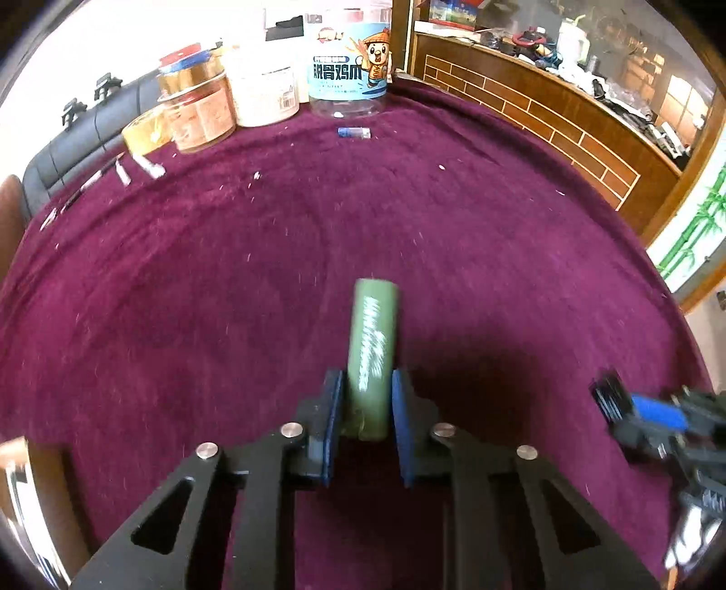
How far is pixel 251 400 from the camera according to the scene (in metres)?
0.12

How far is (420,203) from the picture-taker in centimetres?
19.2

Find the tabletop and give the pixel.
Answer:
(227, 272)

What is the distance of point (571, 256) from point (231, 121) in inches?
14.82

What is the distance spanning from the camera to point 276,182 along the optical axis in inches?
7.93

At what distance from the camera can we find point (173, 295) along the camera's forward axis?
0.482 feet

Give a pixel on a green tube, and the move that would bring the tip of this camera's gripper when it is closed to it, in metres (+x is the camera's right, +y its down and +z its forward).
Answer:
(372, 354), offset (0.004, -0.013, -0.008)

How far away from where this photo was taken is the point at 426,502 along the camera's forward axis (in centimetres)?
9.9

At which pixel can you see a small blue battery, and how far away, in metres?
(354, 133), 0.243 metres

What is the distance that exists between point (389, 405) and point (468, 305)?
72mm

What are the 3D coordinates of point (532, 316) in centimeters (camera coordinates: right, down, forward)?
(10.2, 0.6, 14.7)

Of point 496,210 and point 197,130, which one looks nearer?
point 496,210

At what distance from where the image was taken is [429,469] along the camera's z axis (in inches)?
2.57

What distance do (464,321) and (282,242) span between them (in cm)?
11.9

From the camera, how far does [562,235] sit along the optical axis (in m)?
0.19

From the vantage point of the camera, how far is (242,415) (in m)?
0.12

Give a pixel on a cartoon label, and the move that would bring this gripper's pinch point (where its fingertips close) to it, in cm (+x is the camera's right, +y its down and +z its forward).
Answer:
(350, 68), offset (-1.5, -28.8, 8.6)

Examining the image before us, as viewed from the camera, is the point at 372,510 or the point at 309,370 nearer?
the point at 372,510

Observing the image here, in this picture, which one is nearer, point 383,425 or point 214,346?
point 383,425

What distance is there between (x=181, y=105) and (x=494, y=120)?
35.4 cm

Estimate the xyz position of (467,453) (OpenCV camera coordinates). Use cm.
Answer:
(2.9, 4.2, 6.7)
